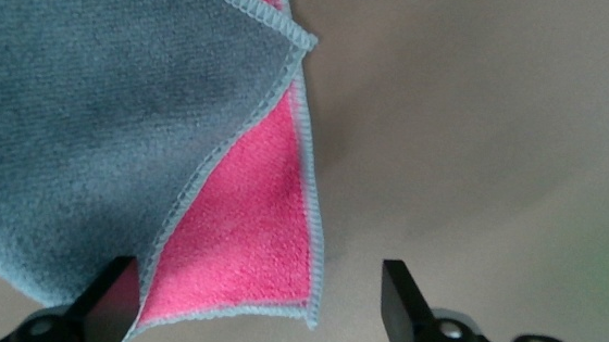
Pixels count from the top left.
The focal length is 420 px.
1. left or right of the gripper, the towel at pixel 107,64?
Left.
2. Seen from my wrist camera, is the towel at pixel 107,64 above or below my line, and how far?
Estimate: 0.079m up.
